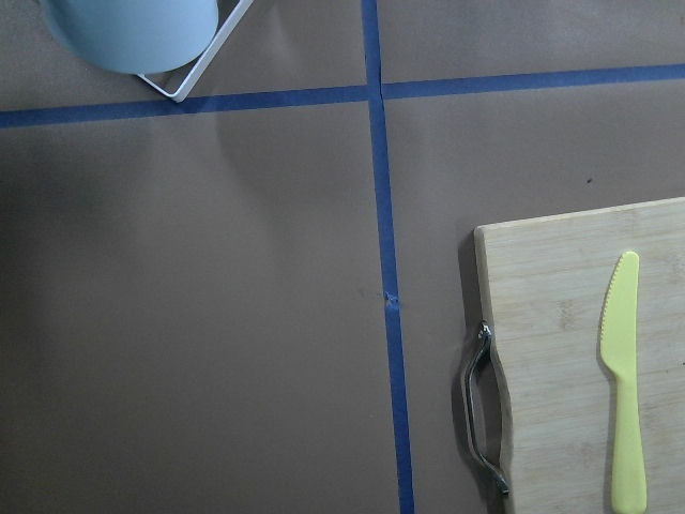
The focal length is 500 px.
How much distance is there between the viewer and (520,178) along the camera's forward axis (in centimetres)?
31.8

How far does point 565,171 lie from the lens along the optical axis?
1.048 ft

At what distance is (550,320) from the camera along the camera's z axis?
1.015 feet

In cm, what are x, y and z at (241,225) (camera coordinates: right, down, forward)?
(-6.3, -2.1, 30.9)

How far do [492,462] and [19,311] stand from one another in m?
0.31

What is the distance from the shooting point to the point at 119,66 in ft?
0.68

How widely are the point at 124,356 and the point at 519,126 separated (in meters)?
0.29

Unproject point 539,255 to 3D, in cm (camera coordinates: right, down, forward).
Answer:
(12.1, -0.3, 30.6)

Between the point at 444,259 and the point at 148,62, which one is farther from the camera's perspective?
the point at 444,259

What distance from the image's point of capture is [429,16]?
0.31 metres

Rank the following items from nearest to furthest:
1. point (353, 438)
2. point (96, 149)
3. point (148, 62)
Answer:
point (148, 62)
point (96, 149)
point (353, 438)

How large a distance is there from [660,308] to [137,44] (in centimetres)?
32.7

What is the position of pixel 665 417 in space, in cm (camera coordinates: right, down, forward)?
(20.7, 10.1, 31.8)

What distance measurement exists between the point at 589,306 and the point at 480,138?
125 mm

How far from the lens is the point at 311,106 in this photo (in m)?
0.31

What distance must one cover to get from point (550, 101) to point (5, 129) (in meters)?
0.34

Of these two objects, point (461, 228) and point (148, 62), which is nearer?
point (148, 62)

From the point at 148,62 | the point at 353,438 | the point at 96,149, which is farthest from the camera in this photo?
the point at 353,438

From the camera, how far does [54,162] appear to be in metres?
0.30

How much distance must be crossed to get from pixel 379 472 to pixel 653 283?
21.2 centimetres

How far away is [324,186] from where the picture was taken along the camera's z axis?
311 millimetres

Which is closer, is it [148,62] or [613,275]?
[148,62]

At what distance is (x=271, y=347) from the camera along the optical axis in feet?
1.03
